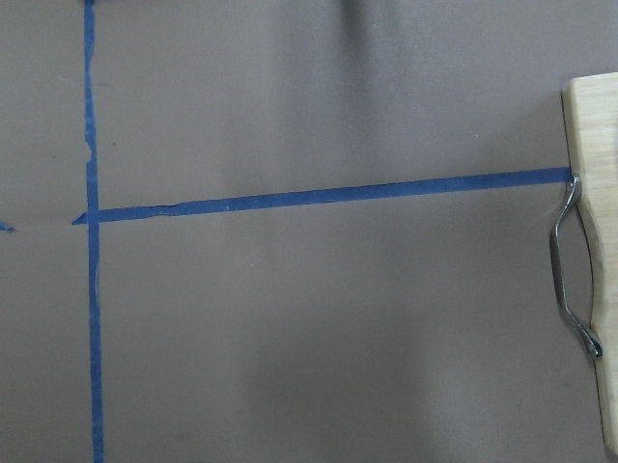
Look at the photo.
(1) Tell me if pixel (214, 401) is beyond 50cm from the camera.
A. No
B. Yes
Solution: A. No
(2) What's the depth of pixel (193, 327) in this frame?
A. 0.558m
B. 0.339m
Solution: B. 0.339m
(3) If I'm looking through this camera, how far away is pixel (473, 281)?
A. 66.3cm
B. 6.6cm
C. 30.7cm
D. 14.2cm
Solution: C. 30.7cm
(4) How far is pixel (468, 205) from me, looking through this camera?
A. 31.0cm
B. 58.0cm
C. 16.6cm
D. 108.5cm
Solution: A. 31.0cm
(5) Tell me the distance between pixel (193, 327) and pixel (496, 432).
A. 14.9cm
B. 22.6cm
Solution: B. 22.6cm
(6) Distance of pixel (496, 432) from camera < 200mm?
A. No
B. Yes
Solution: A. No
